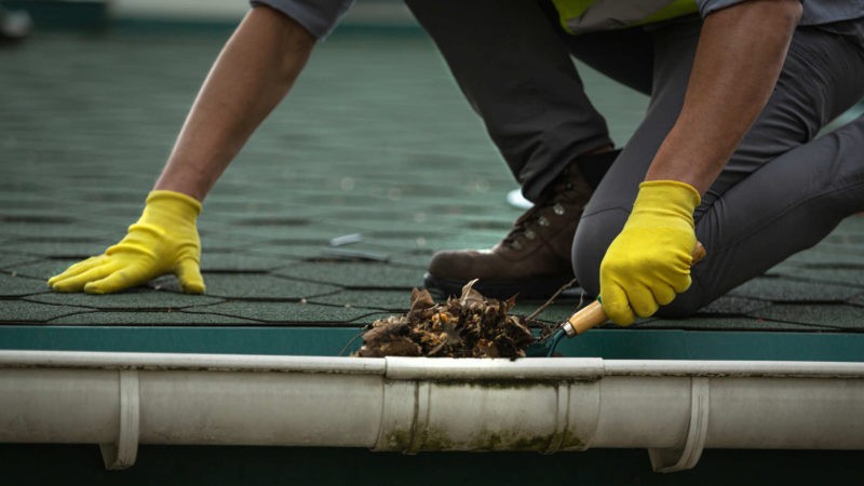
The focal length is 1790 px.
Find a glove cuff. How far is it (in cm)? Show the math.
Location: (667, 196)
Edge pixels: (638, 193), (701, 198)
Span in the image = √((701 - 638)² + (198 - 193)²) = 63 px
Physical span ≈ 6.9 cm
Depth = focal length · physical span / span in the image = 1790 · 6.9 / 63 = 196.0 cm
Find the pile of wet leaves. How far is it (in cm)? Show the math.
Location: (449, 329)
Edge pixels: (363, 334), (525, 323)
Span in the image = √((525 - 363)² + (334 - 323)²) = 162 px
Physical span ≈ 16.8 cm
Depth = focal length · physical span / span in the image = 1790 · 16.8 / 162 = 185.6 cm
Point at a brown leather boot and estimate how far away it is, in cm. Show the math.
Location: (522, 248)
Edge pixels: (444, 294), (615, 156)
Span in the image = √((615 - 444)² + (294 - 156)²) = 220 px
Physical span ≈ 28.7 cm
Depth = focal length · physical span / span in the image = 1790 · 28.7 / 220 = 233.5 cm
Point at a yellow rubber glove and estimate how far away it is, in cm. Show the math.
Location: (145, 251)
Edge pixels: (57, 291), (200, 212)
Span in the image = √((200 - 57)² + (291 - 212)²) = 163 px
Physical span ≈ 20.4 cm
Depth = focal length · physical span / span in the image = 1790 · 20.4 / 163 = 224.0 cm
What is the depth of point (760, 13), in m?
1.967
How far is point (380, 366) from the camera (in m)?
1.789
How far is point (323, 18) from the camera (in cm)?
232.4
